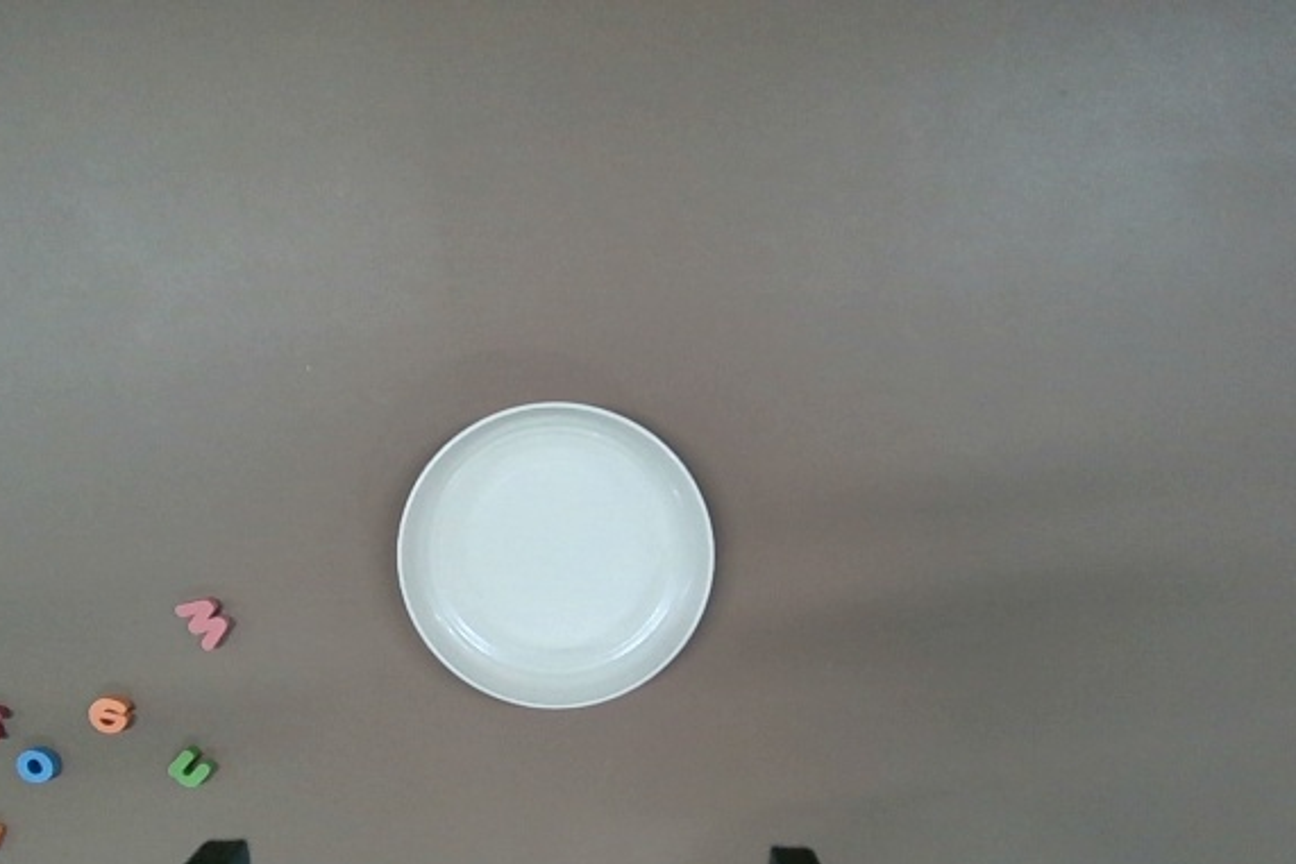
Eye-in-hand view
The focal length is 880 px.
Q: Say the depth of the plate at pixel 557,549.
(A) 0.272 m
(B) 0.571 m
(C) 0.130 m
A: B
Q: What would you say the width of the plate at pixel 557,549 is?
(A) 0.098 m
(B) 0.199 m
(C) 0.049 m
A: B
